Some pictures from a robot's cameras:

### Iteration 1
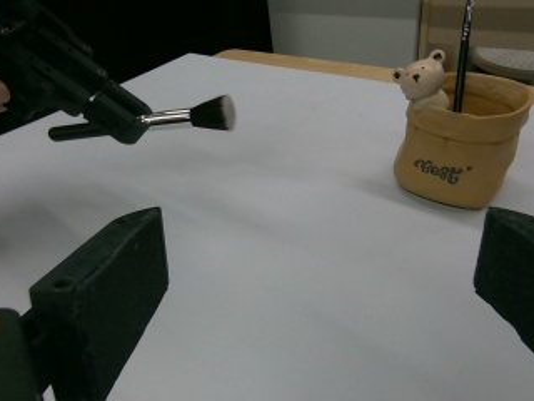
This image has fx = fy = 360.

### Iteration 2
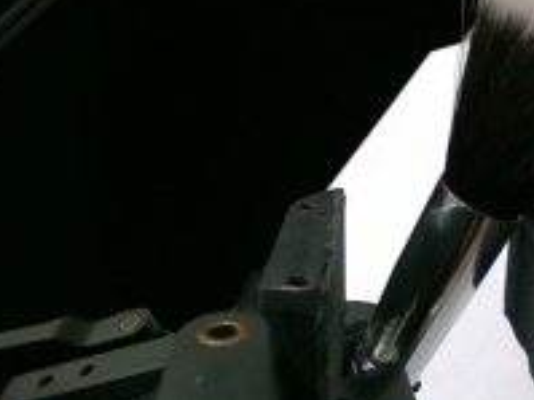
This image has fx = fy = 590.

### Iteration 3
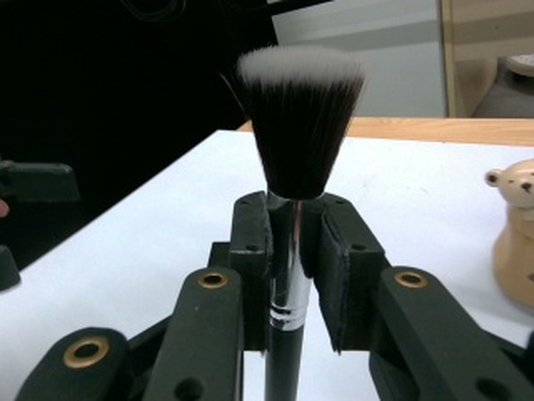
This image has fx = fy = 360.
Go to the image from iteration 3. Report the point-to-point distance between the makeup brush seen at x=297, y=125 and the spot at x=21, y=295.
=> 488 mm
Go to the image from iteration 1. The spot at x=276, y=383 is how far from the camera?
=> 189 mm
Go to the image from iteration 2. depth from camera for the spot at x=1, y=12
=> 1106 mm
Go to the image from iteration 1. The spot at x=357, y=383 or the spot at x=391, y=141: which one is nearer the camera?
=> the spot at x=357, y=383
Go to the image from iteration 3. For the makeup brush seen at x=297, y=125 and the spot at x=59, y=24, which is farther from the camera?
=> the spot at x=59, y=24
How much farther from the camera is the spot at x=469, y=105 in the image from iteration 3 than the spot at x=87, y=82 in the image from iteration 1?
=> 1272 mm
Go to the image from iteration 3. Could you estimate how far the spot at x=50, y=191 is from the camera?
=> 237 mm
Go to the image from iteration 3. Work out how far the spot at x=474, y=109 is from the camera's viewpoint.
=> 1607 mm
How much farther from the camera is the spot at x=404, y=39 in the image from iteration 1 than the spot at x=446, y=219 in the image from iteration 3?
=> 1084 mm
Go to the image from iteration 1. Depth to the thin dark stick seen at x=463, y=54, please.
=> 256 mm
